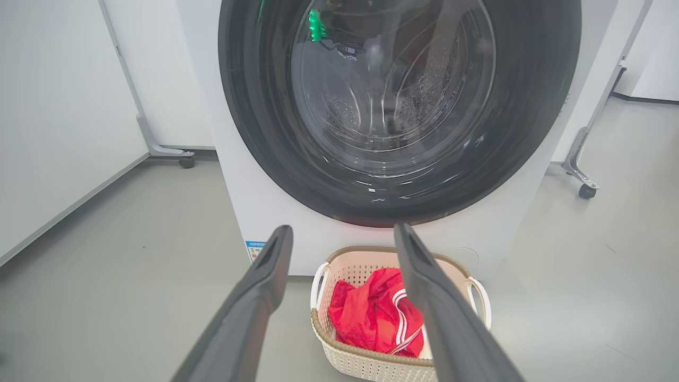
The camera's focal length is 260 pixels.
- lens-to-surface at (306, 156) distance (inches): 16.5
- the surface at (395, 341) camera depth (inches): 16.2
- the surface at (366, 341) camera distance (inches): 16.3
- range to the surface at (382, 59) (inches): 15.3
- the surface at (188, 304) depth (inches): 21.8
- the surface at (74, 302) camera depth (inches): 21.6
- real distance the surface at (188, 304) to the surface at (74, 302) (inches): 10.4
